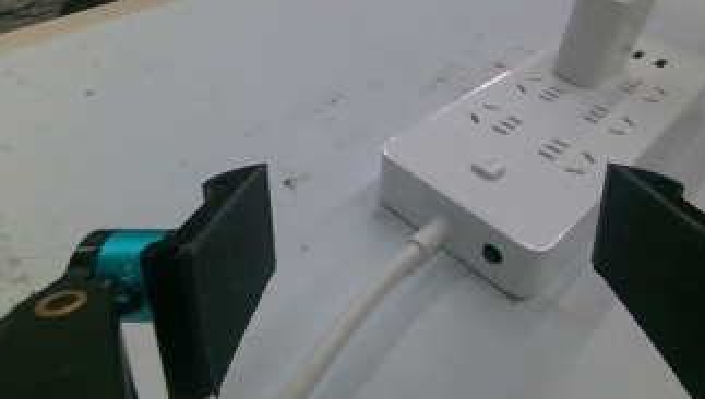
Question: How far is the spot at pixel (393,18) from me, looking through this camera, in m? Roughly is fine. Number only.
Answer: 0.38

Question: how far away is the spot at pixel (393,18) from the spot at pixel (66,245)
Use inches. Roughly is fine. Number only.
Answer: 11

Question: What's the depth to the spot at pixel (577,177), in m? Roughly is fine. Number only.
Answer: 0.19

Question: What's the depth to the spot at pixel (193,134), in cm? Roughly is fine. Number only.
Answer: 27

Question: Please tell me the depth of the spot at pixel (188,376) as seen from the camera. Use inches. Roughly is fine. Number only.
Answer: 3

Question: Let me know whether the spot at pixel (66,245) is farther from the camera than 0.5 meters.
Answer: No.

